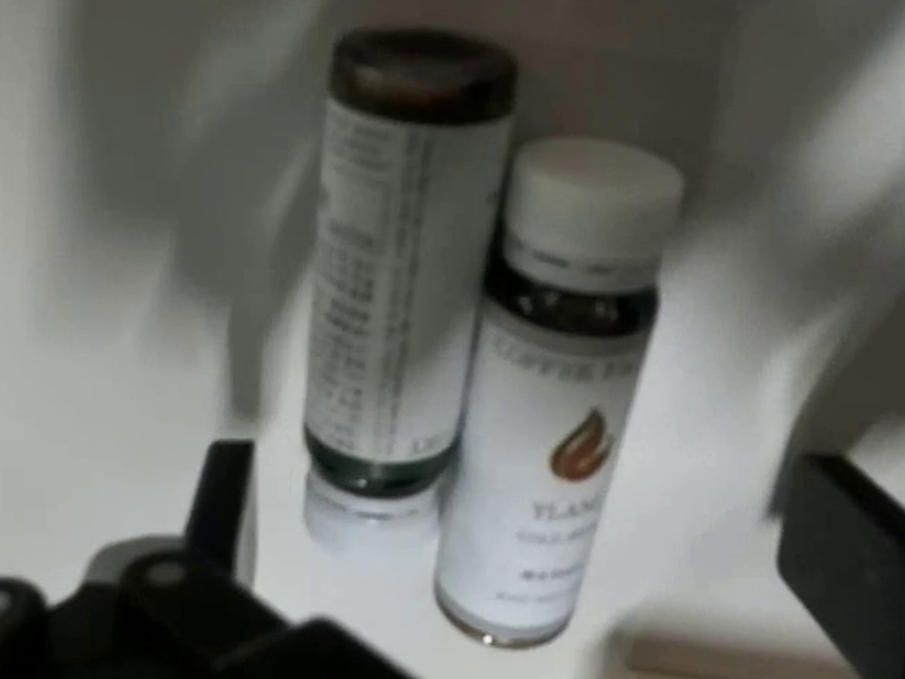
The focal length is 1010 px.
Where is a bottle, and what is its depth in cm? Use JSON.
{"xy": [590, 211], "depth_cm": 12.8}
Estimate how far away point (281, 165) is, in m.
0.151
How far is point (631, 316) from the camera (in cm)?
13.6
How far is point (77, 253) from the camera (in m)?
0.163
